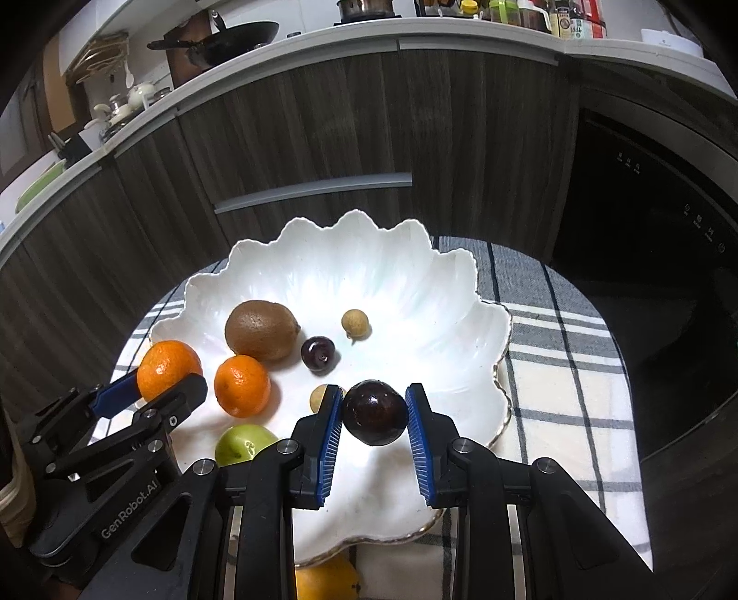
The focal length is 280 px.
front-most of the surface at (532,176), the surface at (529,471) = The surface at (529,471)
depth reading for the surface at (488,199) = 640 millimeters
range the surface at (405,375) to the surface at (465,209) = 601 millimeters
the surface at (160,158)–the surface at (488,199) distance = 948 millimeters
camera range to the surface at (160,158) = 569 millimeters
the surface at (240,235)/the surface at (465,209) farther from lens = The surface at (240,235)
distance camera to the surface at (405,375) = 214 millimeters
